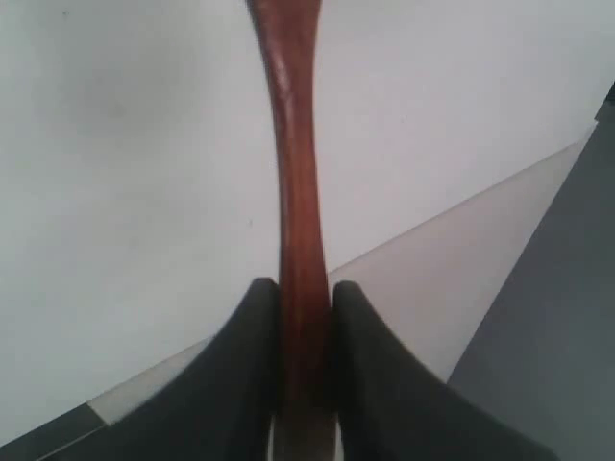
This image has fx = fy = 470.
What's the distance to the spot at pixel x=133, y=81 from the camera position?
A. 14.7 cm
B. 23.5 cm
B. 23.5 cm
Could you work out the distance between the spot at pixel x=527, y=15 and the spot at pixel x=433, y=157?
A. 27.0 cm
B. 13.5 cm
B. 13.5 cm
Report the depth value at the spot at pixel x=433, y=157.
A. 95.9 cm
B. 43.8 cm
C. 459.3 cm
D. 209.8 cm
B. 43.8 cm
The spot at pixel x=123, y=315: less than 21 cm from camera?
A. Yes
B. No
B. No
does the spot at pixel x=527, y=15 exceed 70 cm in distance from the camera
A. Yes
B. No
B. No
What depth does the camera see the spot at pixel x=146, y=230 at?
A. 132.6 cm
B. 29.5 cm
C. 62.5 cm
B. 29.5 cm
